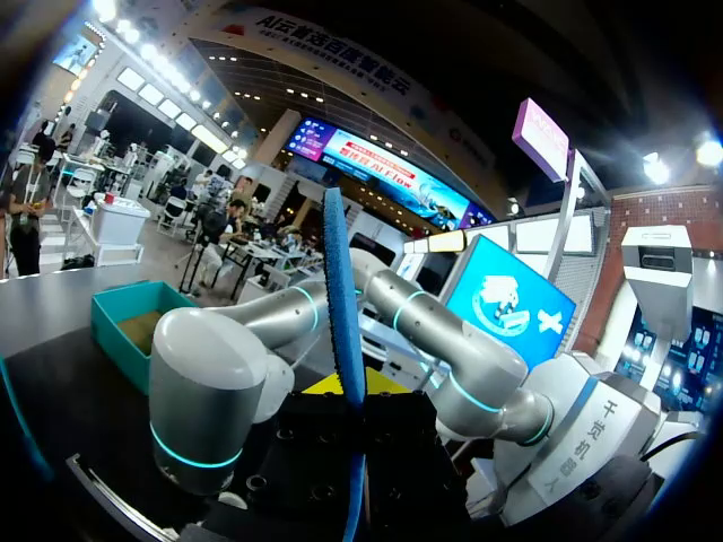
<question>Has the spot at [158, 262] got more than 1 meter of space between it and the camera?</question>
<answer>Yes.</answer>
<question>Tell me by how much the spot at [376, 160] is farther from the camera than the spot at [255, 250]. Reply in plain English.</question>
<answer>3.46 meters farther.</answer>
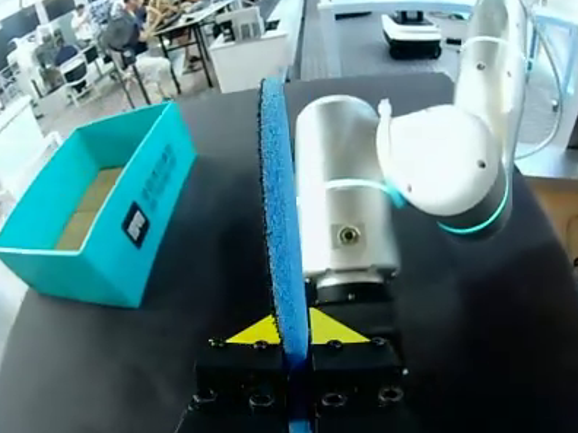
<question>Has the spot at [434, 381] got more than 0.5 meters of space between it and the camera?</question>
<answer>No.</answer>
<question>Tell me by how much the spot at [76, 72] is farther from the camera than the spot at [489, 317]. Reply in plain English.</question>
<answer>2.95 meters farther.</answer>
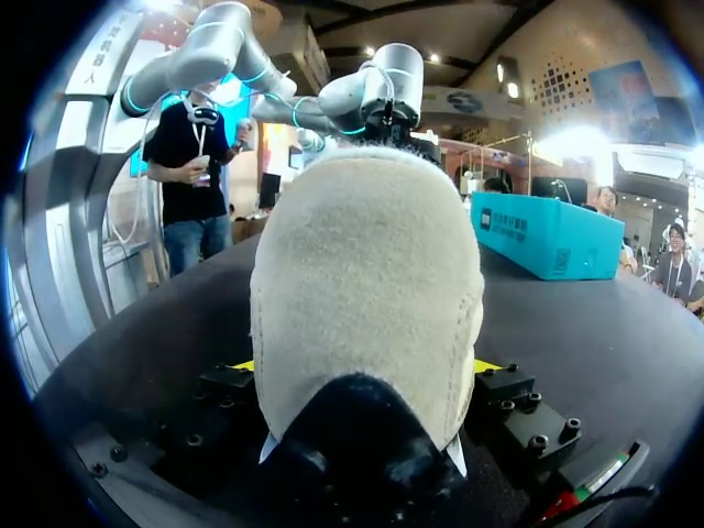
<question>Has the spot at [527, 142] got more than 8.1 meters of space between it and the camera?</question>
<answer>No.</answer>
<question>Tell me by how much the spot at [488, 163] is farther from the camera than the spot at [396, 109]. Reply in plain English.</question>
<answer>5.06 meters farther.</answer>
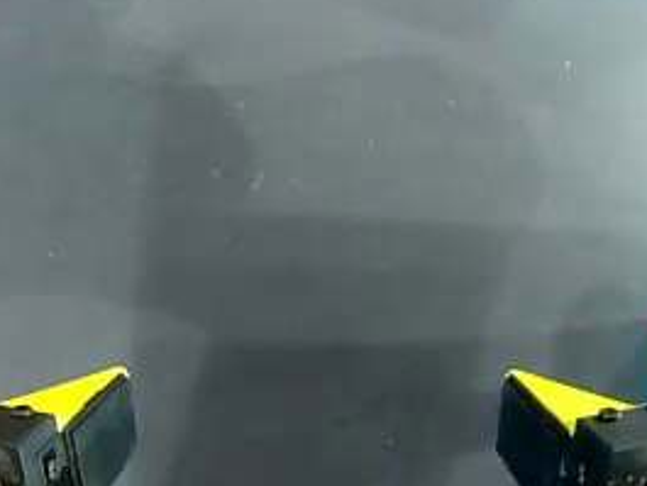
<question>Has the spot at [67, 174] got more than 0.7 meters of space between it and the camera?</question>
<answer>No.</answer>
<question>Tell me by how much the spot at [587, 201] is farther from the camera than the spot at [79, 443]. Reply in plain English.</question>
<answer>0.25 meters farther.</answer>
